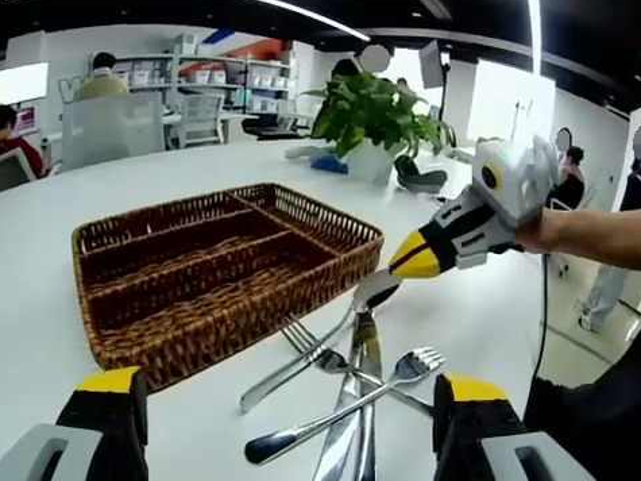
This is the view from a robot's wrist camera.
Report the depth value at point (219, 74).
3.73 m.
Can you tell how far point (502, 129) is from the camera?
3.94 m.
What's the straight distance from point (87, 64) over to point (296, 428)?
4.86 m.
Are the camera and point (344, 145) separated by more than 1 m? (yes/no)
No.
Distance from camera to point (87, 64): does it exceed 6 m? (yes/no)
No.
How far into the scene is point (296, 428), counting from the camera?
0.18 m.
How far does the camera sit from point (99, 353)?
0.14 m.
